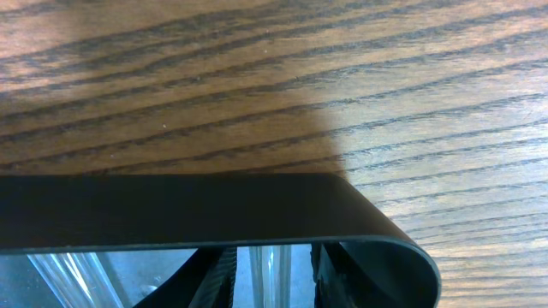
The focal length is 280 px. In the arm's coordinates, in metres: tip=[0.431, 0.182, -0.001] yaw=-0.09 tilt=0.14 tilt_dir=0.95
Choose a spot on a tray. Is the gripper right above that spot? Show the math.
Tray: pixel (171, 210)
Spot straight below the gripper: (271, 222)
Error right in the picture ≈ -0.027 m
Error up in the picture ≈ 0.027 m
Picture right, in the arm's axes = (cos(yaw), sin(yaw)) = (cos(-0.09), sin(-0.09)) = (0.996, -0.090)
Picture up, in the arm's axes = (-sin(yaw), cos(yaw)) = (0.090, 0.996)
Move = error right × picture right + error up × picture up = -0.027 × (0.996, -0.090) + 0.027 × (0.090, 0.996) = (-0.024, 0.029) m
New position = tip + move = (0.431, 0.182) + (-0.024, 0.029) = (0.407, 0.211) m
Length of the move = √((-0.024)² + 0.029²) = 0.038 m
Lined up (within 0.02 m)? 0.038 ≥ 0.02, so no
